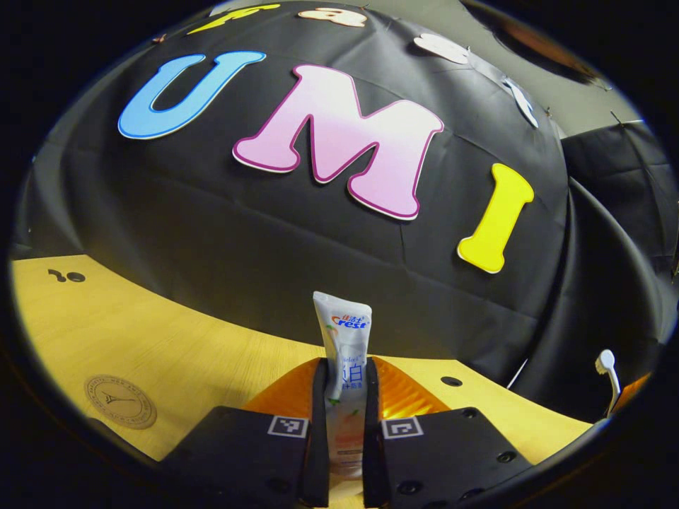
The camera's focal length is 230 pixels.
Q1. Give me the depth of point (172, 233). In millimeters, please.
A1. 353 millimetres.

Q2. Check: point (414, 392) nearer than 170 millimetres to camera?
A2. Yep.

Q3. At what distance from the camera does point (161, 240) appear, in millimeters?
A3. 353 millimetres.

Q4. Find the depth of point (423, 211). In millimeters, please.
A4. 422 millimetres.

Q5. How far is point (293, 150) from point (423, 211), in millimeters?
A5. 279 millimetres.

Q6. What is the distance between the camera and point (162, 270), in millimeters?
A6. 374 millimetres.

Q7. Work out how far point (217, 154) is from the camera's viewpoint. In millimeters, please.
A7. 327 millimetres.

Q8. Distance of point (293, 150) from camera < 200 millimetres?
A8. Nope.

